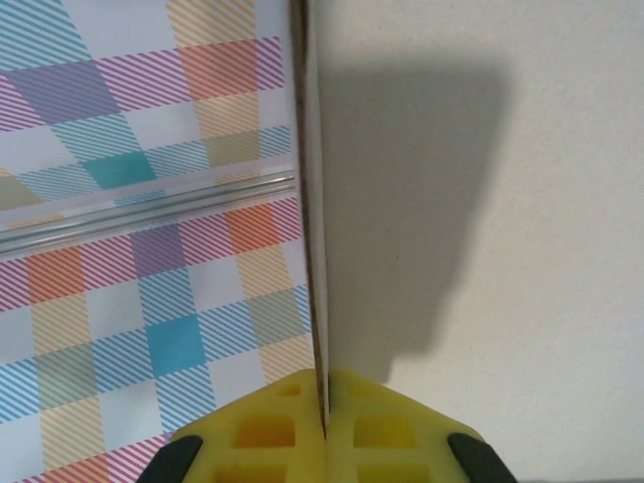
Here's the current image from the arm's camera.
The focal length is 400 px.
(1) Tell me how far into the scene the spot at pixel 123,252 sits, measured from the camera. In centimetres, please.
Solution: 70.9 centimetres
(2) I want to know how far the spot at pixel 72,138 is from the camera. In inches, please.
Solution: 20.3 inches
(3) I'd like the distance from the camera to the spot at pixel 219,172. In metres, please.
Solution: 0.701 metres
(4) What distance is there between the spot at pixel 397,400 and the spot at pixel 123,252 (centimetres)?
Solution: 73.2 centimetres
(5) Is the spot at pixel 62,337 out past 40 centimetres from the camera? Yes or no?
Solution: yes
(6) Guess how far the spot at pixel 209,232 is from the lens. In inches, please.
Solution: 29.1 inches
